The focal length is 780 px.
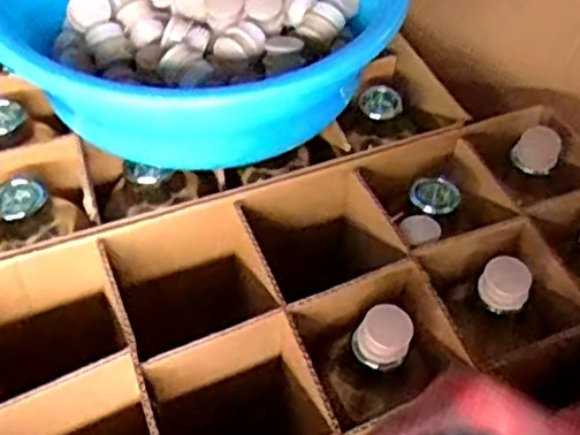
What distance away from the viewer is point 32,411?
1.902ft

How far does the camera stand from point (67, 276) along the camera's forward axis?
67.1cm

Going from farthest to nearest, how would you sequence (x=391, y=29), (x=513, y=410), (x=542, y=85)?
(x=542, y=85) > (x=391, y=29) > (x=513, y=410)

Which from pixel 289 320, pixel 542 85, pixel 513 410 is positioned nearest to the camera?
pixel 513 410

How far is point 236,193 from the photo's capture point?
0.710 metres

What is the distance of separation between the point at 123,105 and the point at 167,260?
0.156 meters

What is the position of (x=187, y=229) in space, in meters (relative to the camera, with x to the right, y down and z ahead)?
(-0.091, 0.010, 0.706)

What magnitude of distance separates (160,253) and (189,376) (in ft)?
0.414

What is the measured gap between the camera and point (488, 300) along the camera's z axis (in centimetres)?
63.4

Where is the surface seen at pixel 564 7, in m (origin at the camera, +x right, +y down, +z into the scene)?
(0.275, -0.210, 0.753)

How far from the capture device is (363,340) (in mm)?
597

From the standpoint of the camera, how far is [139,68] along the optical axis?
2.474ft

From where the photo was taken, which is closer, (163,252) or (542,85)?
(163,252)

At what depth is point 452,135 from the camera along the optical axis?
0.754 meters

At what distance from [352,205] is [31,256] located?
27.8cm

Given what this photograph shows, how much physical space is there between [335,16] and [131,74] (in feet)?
0.669

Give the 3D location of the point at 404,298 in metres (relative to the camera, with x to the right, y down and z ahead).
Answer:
(0.094, 0.067, 0.640)

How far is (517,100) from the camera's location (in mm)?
887

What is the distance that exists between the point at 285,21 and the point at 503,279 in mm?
342

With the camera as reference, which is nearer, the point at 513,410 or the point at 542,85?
the point at 513,410

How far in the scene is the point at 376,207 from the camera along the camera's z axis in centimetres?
69.6

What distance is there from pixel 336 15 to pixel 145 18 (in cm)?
18.6
